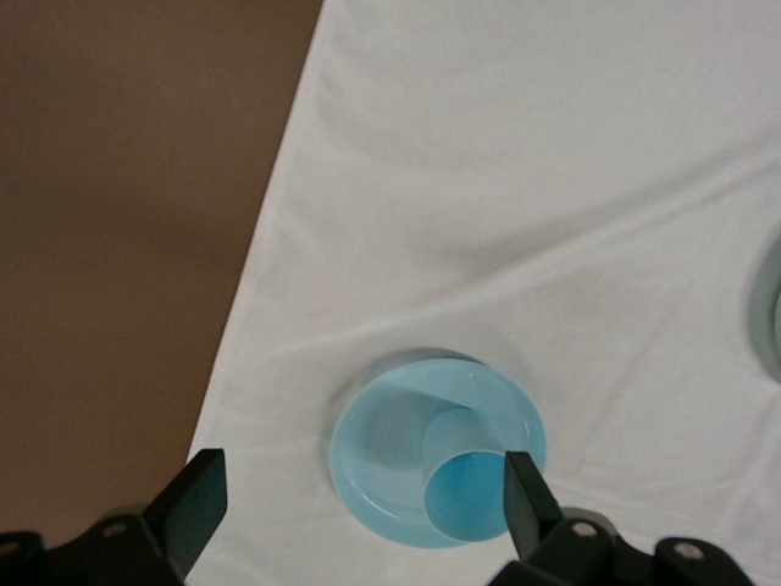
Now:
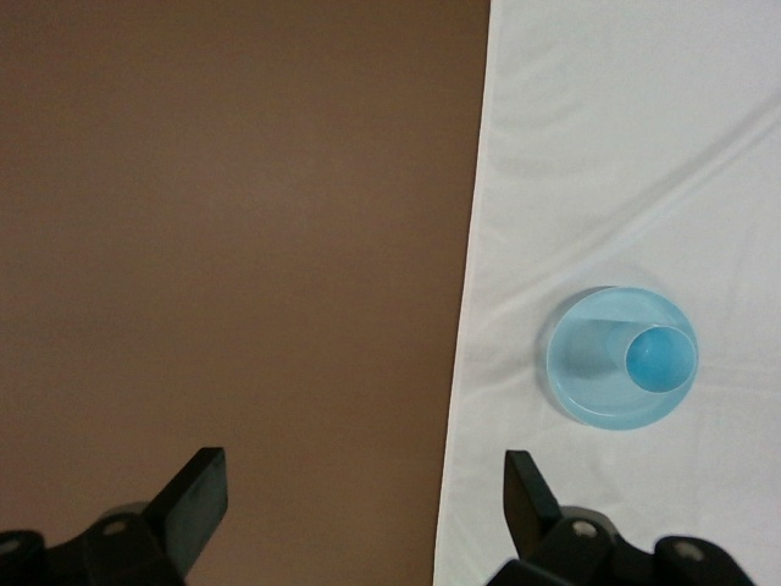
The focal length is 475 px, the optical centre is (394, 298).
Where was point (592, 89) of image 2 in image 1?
[507, 39]
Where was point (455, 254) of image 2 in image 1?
[231, 245]
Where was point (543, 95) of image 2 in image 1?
[428, 23]
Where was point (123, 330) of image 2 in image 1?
out of view
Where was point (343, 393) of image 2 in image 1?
[21, 410]
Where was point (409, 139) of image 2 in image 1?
[186, 29]
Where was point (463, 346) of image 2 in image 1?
[219, 384]
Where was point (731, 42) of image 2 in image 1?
[731, 31]
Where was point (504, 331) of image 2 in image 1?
[286, 377]
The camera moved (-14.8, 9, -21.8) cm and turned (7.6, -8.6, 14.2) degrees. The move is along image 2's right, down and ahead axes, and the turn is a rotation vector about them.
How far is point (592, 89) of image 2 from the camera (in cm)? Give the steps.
Same point in image 1: (507, 39)
Lens distortion: small
Corrected for the turn = (507, 39) rotated by (-7.6, 8.6, -14.2) degrees = (516, 80)
Parallax in x = 516 - 592 = -76 px
Pixels from centre = 516 - 394 = 122 px
Depth = (focal length × move right - pixels from centre × move ahead) / parallax = (475 × (-14.8) - 122 × (-21.8)) / (-76) = (-7030 - (-2659.6)) / (-76) = -4370.4 / (-76) = 57.5 cm
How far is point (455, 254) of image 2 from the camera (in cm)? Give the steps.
Same point in image 1: (231, 245)
Lens distortion: small
Corrected for the turn = (231, 245) rotated by (-7.6, 8.6, -14.2) degrees = (307, 340)
Parallax in x = 307 - 455 = -148 px
Pixels from centre = 307 - 394 = -87 px
Depth = (focal length × move right - pixels from centre × move ahead) / parallax = (475 × (-14.8) - (-87) × (-21.8)) / (-148) = (-7030 - 1896.6) / (-148) = -8926.6 / (-148) = 60.3 cm
